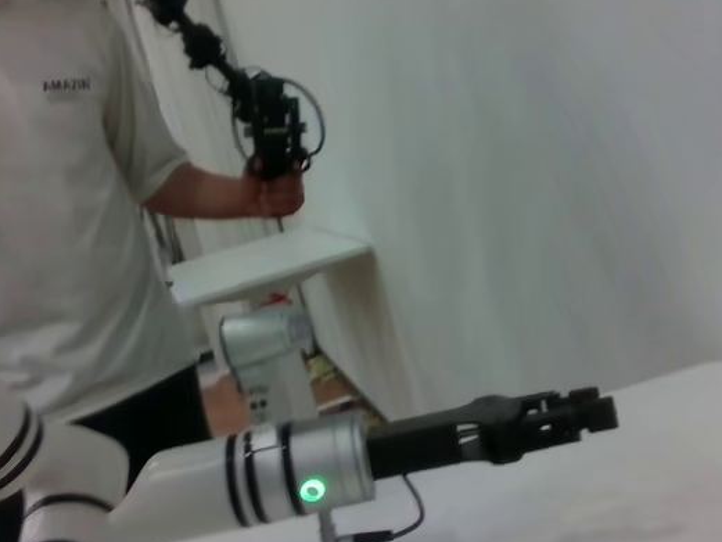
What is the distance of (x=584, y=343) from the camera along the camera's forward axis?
3.795 feet

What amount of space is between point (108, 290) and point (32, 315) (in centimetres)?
9.5

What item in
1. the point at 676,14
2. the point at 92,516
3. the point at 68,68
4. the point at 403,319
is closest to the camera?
the point at 92,516

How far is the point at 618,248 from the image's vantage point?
1001mm

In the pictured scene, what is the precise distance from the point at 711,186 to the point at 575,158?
0.240 meters

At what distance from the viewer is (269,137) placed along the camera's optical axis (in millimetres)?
1024

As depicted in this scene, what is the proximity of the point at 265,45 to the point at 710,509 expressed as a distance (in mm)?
2236

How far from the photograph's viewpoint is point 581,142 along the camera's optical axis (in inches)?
39.74

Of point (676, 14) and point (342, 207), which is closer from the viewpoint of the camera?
point (676, 14)

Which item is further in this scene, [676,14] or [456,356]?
[456,356]

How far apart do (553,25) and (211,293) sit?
4.375 ft

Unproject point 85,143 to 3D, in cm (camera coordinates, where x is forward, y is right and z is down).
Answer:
(105.5, -34.2, -15.8)

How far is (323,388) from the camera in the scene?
3289 mm

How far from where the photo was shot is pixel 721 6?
2.409 ft

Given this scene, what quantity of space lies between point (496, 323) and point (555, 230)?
1.107ft

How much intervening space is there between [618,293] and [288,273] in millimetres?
1262

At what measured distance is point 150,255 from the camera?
45.68 inches

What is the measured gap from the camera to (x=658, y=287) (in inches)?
37.22

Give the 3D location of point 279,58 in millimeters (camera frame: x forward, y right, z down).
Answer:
(2491, -242, -629)

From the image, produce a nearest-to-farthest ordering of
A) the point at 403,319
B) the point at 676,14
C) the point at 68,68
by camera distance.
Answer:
1. the point at 676,14
2. the point at 68,68
3. the point at 403,319

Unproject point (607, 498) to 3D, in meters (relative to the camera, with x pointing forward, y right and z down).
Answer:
(0.682, 0.200, 0.184)

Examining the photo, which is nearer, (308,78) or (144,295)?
(144,295)

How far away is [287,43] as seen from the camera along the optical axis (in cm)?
234.5
